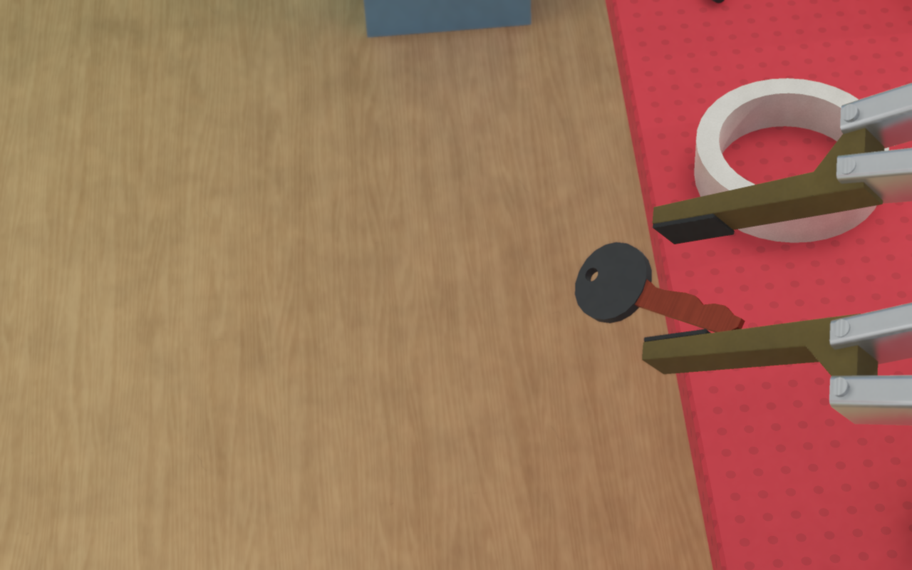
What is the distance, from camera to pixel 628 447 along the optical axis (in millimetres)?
2065

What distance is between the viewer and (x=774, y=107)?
3.541ft

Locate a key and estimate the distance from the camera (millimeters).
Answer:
(636, 291), 536 millimeters

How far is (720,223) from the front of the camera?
528mm

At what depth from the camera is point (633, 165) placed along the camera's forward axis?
7.697 ft

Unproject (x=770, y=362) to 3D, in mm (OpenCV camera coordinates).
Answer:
(80, 20, 509)

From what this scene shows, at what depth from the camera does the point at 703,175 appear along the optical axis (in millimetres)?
1042

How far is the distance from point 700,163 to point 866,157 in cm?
54.3

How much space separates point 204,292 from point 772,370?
4.389 feet

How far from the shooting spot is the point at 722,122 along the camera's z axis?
1.059m

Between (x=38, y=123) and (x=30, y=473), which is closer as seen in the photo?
(x=30, y=473)

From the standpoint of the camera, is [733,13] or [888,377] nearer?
[888,377]

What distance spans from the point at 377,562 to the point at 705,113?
100.9cm

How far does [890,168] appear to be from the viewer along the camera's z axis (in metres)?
0.495

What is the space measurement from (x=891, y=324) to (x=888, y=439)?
477 millimetres

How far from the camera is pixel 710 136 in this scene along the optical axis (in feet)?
3.450

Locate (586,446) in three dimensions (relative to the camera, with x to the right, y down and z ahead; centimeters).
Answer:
(13.4, 16.6, 206.8)
